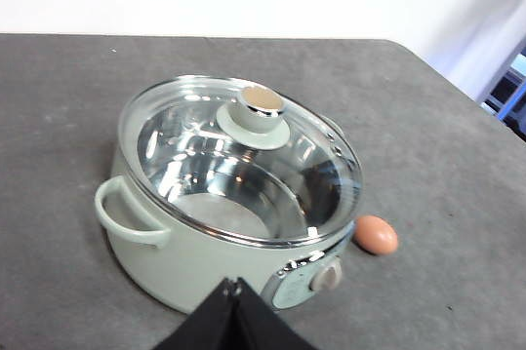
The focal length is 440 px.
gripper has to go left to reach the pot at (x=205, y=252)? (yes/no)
yes
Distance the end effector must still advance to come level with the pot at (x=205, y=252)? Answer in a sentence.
The fingertips would come level with the pot at (x=205, y=252) after a forward move of 199 mm.
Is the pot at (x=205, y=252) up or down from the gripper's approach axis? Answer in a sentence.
In the gripper frame, pointing straight at the pot at (x=205, y=252) requires the gripper to move down.
